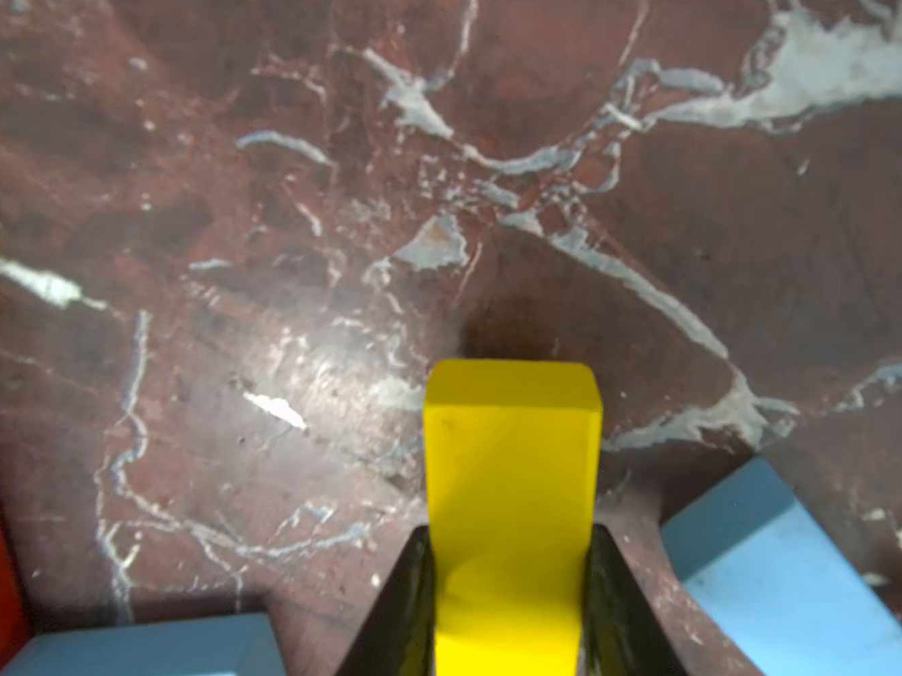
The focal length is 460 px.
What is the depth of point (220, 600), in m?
0.113
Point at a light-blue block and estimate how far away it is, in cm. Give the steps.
Position in the image: (762, 569)
Endpoints: (747, 654), (853, 568)
Span in pixels = √((853 − 747)² + (654 − 568)²) = 136 px
True span ≈ 2.8 cm
Depth = focal length × true span / span in pixels = 460 × 2.8 / 136 = 9.5 cm
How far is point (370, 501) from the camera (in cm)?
10.6
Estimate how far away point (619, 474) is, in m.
0.103
